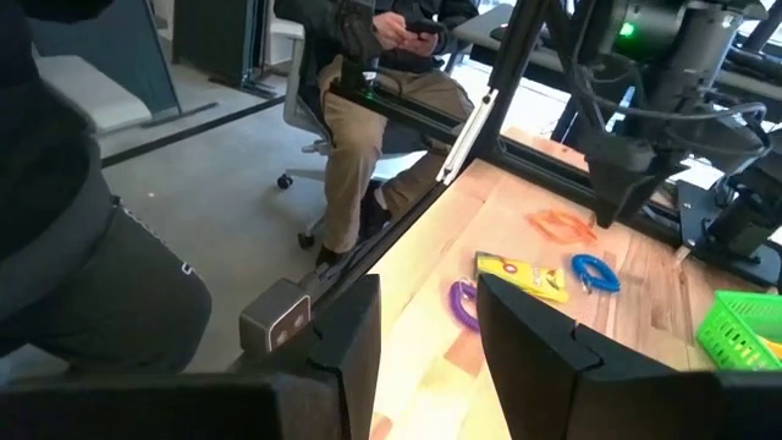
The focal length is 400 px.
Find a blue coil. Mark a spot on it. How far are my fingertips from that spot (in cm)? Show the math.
Where the fingertips would meet: at (437, 286), depth ≈ 10.9 cm
Blue coil: at (606, 282), depth ≈ 43.9 cm
Forward = object depth - fingertip depth = 43.9 - 10.9 = 33.0 cm
Right of the fingertips ≈ 22.0 cm
Down from the fingertips ≈ 5.2 cm
Straight-line distance = sqrt(forward^2 + right^2 + down^2) = sqrt(33.0^2 + 22.0^2 + 5.2^2) = 40.0 cm
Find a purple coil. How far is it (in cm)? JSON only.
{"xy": [462, 291], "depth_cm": 38.5}
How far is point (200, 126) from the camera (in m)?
2.035
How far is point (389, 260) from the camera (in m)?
0.404
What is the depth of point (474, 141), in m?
0.592
